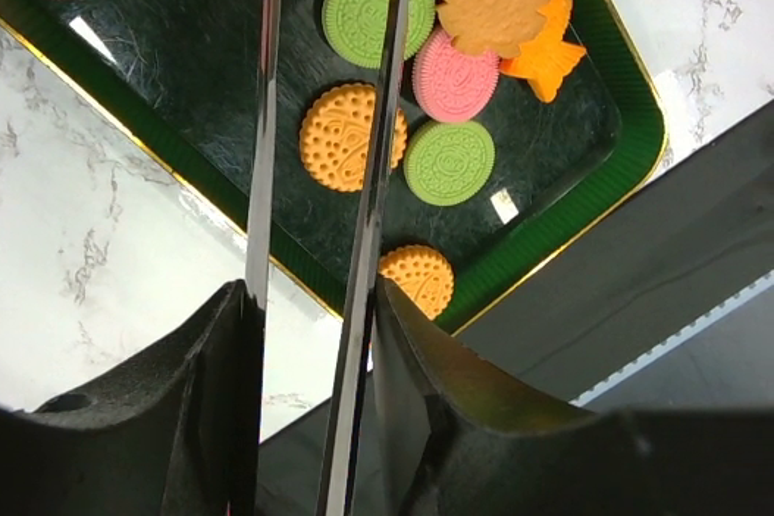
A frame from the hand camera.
Operator: After the wrist spins the camera 180 degrees about its viewing axis, where does the tray @ [172, 18] appear, right or left?
Robot: right
Operator: Want the tray @ [172, 18] closer to the image centre? Push it from which side, right or left?
Robot: left
